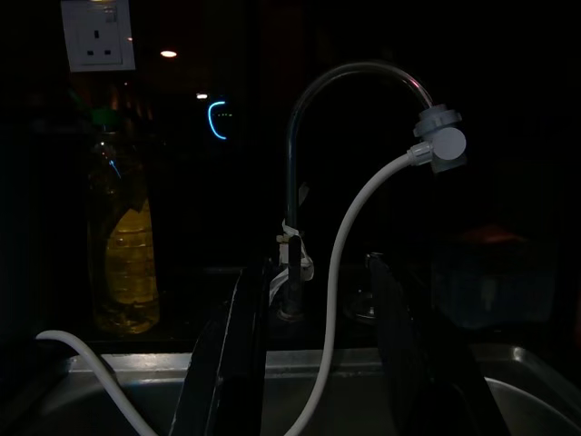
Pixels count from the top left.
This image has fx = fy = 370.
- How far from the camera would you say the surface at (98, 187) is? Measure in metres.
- The surface at (98, 187) sits about 0.426m away.
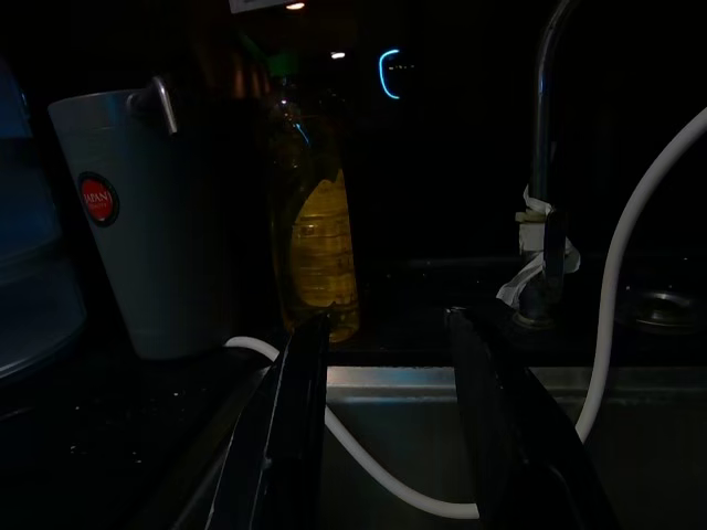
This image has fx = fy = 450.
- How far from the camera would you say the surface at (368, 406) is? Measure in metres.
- The surface at (368, 406) sits about 0.399m away.
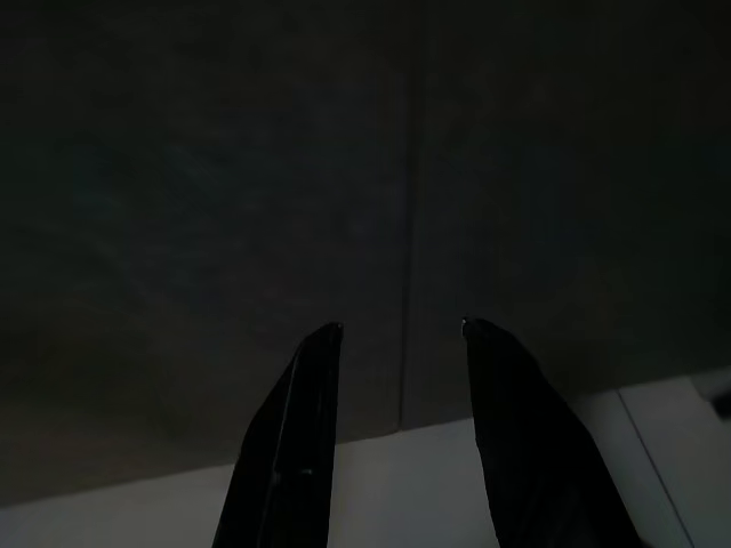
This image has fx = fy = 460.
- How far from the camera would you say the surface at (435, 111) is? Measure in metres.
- The surface at (435, 111) sits about 0.226m away.
